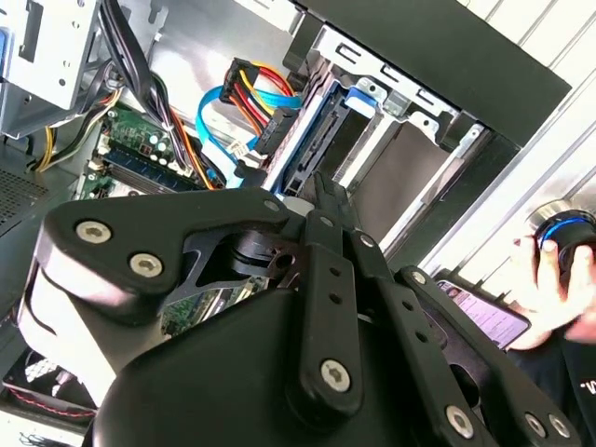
Estimate the true distance between the point at (275,299) and the point at (196,421). [inches] Answer: 1.4
i need the depth for the point at (275,299)
[inches] Answer: 3.4
From this vantage point, how far off is the point at (115,326) in inches? Answer: 2.7
Find the real distance, not the image one, between the point at (487,416) and the point at (115,326). [inches] Answer: 3.4
camera to the point at (329,130) distance pls
[inches] Answer: 8.3
How far would I have to move to get from the point at (329,130) to the point at (42,170) in a straight line in inches? Answer: 12.0
